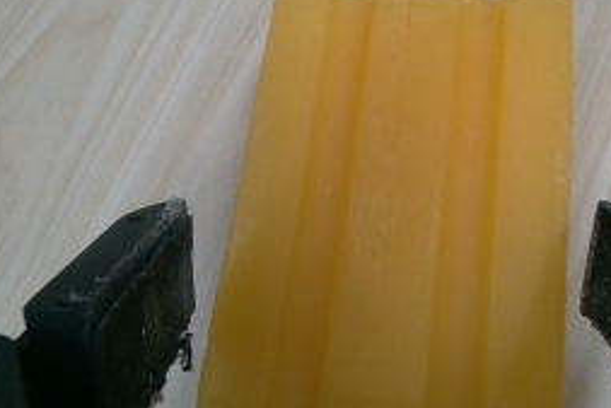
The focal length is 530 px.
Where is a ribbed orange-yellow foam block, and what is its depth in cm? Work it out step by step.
Pixel: (382, 360)
Opposite edges: (233, 225), (563, 239)
Apparent size = √((563 − 233)² + (239 − 225)²) = 330 px
Actual size ≈ 6.8 cm
Depth = focal length × actual size ÷ apparent size = 530 × 6.8 ÷ 330 = 10.9 cm
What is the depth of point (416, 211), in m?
0.108
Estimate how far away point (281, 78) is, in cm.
12.1
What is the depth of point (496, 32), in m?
0.118
